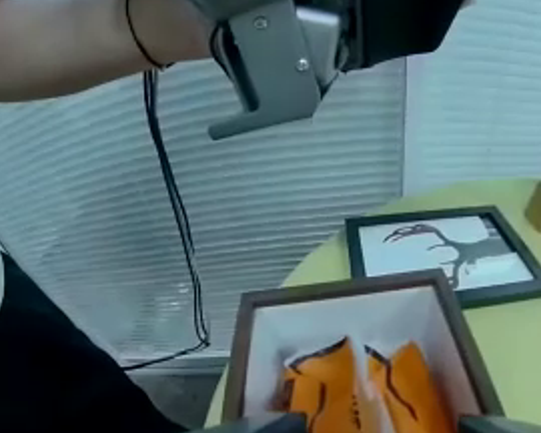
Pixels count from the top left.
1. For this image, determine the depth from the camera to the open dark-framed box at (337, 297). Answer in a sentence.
From the lens, the open dark-framed box at (337, 297) is about 16.0 centimeters away.
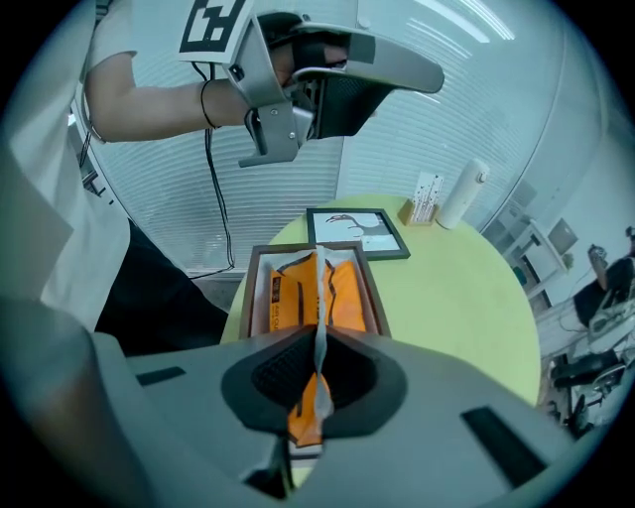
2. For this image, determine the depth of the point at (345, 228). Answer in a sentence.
From the lens, the point at (345, 228) is about 30.5 centimeters away.
